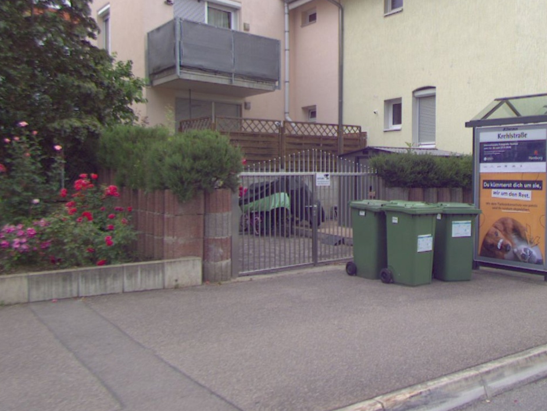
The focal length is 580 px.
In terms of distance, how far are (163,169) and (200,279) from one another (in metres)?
1.44

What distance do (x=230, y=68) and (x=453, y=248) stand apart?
30.2ft

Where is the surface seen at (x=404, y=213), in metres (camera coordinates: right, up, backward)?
(1.74, -0.10, -7.49)

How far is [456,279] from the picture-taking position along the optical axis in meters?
7.78

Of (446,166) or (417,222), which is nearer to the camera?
(417,222)

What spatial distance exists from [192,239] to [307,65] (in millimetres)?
12360

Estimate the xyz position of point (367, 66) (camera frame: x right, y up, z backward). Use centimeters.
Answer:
(269, 382, -1618)

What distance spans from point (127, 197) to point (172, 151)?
189 cm

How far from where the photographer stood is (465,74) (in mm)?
12988

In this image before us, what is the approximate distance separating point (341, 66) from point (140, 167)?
1003 cm

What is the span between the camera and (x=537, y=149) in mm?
7740

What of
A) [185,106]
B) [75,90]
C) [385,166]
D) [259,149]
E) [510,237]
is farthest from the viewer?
[185,106]

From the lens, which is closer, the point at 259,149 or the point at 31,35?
the point at 31,35

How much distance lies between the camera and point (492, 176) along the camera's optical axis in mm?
8411

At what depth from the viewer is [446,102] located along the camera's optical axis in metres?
13.5

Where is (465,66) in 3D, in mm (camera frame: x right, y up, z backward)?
(4506, 3128, -12993)

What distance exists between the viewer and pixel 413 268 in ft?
24.4

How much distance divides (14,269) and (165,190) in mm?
1905

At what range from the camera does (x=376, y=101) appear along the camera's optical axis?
15.9 m

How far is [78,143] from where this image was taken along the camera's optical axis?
33.4 feet

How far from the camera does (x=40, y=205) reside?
8657 millimetres

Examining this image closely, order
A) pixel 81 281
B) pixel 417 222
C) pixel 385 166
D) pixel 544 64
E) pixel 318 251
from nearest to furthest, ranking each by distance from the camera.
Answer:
pixel 81 281
pixel 417 222
pixel 385 166
pixel 318 251
pixel 544 64

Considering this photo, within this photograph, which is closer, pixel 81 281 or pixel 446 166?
pixel 81 281
